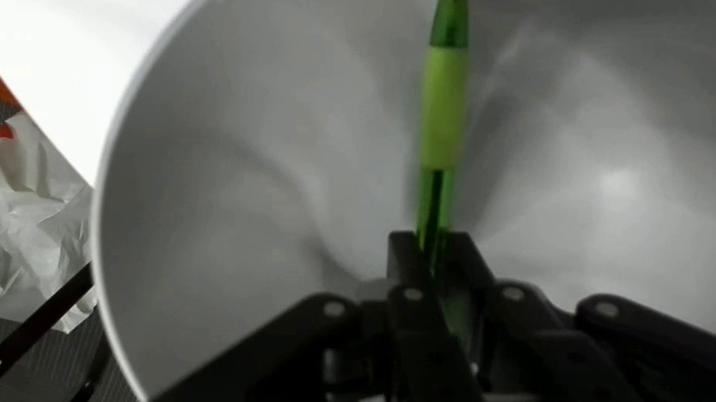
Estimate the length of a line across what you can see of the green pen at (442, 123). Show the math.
Actual size ≈ 1.1 cm
Edges: (420, 121), (463, 125)
Size in the image = √((463 - 420)² + (125 - 121)²) = 43 px
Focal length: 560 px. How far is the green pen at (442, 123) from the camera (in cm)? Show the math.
Distance = focal length · actual size / size in the image = 560 · 1.1 / 43 = 14.3 cm
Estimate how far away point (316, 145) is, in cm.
17.2
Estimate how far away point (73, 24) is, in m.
0.180
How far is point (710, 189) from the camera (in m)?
0.159
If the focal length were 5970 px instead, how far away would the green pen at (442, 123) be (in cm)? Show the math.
Distance = focal length · actual size / size in the image = 5970 · 1.1 / 43 = 152.7 cm
